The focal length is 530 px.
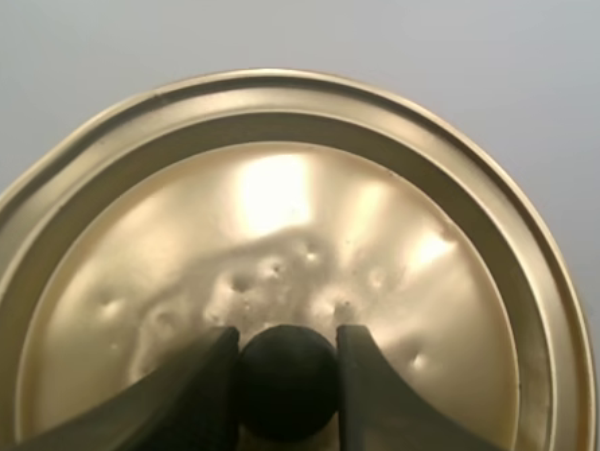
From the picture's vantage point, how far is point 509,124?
1.315 ft

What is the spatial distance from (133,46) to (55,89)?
67mm

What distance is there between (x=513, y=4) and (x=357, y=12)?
0.13 m

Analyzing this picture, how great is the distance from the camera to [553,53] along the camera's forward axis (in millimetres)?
402

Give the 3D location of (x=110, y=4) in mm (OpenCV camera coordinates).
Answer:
(-146, -171, 414)

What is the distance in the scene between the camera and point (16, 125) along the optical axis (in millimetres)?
410

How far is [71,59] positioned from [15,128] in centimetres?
6.7

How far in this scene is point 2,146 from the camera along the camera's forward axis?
409mm

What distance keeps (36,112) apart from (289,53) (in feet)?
0.65

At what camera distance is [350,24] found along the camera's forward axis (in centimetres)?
40.7

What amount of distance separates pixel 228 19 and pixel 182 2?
0.125 ft

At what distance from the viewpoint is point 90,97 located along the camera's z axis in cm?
41.0

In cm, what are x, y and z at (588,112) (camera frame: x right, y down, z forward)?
(23.2, -9.1, 40.0)

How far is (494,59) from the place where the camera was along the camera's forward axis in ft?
1.32

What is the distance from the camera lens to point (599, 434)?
40.1cm

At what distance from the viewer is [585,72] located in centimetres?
40.1

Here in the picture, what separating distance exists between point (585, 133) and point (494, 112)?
0.08m

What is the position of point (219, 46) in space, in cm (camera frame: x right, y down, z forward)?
(-6.1, -13.9, 40.9)
